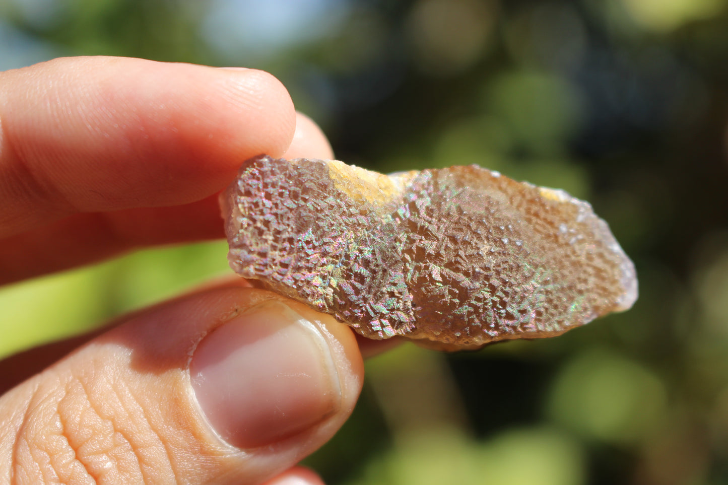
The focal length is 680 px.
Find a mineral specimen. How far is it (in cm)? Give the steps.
Location: (426, 249)
Endpoints: (228, 220), (636, 281)
Span in pixels = √((636 − 228)² + (281 − 220)²) = 413 px
Physical span ≈ 4.3 cm
Distance = focal length × physical span ÷ span in pixels = 680 × 4.3 ÷ 413 = 7.1 cm
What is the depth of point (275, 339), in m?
0.07
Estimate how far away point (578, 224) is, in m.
0.08
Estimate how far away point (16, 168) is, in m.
0.07
